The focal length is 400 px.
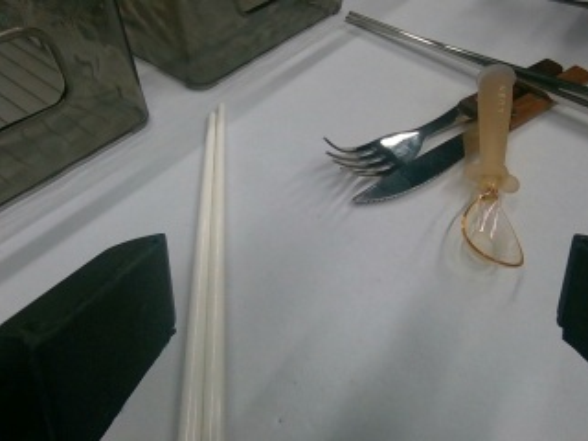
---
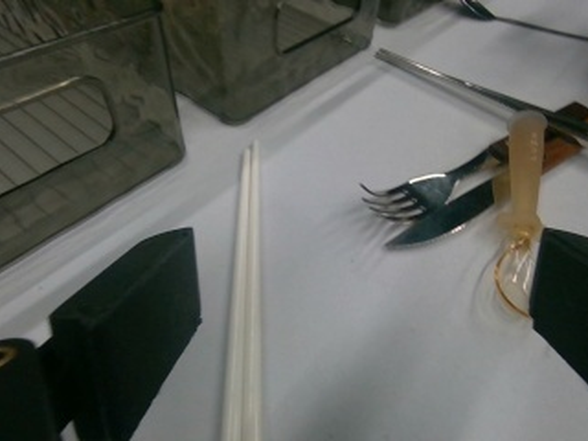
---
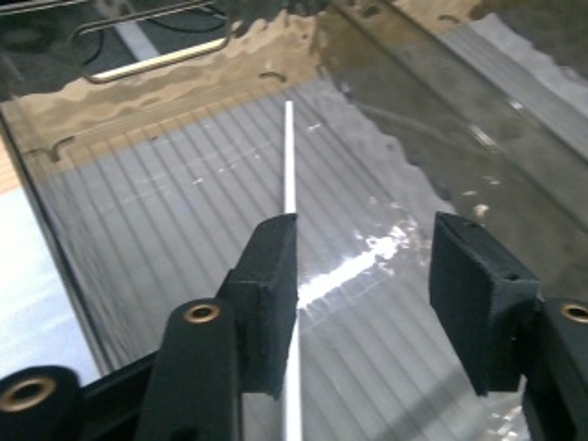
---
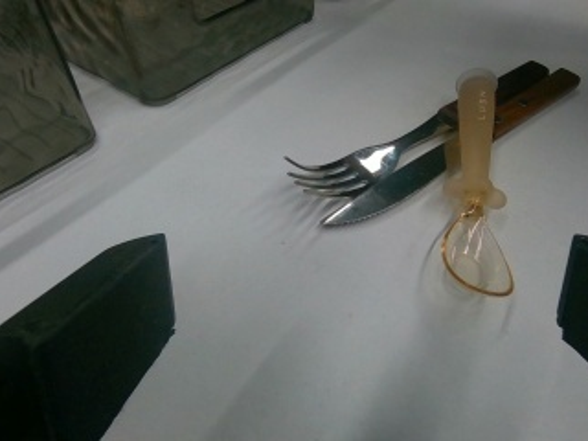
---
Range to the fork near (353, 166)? Roughly 18.6 cm from the viewpoint.
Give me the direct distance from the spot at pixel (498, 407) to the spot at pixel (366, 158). Roughly 11.6 cm.
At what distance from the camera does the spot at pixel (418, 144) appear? It's about 20.0 cm away.
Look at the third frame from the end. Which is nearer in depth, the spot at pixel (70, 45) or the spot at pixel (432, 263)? The spot at pixel (70, 45), it seems.
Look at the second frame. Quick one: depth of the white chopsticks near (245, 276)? Around 17.4 cm.
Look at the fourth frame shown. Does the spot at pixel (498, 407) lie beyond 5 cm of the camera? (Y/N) Y
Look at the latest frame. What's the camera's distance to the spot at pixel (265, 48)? Looks like 25.7 cm.
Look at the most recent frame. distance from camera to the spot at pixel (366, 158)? Maybe 19.0 cm.
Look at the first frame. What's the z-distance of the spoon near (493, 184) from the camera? I'd say 17.9 cm.
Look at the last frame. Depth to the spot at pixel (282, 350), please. 13.4 cm from the camera.
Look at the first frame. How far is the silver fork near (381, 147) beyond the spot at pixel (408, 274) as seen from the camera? That's about 4.2 cm.
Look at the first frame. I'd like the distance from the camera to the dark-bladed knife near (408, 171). Estimated at 19.4 cm.
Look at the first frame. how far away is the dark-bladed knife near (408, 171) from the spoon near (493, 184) Approximately 4.0 cm.
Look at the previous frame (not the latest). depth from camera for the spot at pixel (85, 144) Roughly 23.7 cm from the viewpoint.
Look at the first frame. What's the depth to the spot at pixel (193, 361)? It's roughly 14.0 cm from the lens.
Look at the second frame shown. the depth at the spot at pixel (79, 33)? Looks like 14.2 cm.
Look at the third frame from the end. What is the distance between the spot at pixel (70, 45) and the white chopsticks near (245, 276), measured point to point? roughly 10.5 cm
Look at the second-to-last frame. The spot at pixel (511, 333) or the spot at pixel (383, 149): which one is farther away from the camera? The spot at pixel (383, 149) is further away.
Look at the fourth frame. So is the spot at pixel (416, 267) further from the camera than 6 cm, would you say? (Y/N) Y
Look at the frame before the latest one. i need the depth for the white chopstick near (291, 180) Looks like 23.0 cm.
